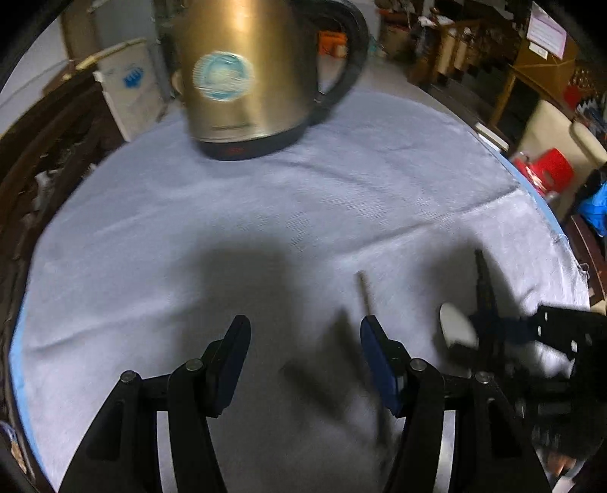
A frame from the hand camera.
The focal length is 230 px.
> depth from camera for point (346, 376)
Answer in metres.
Approx. 0.133 metres
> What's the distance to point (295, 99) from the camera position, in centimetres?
Approx. 20.3 centimetres
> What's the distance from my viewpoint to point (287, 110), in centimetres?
Approx. 20.6 centimetres
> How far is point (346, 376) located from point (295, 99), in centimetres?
Approx. 25.5 centimetres
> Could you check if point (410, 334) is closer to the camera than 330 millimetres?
Yes
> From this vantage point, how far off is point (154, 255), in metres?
Approx. 0.175 metres
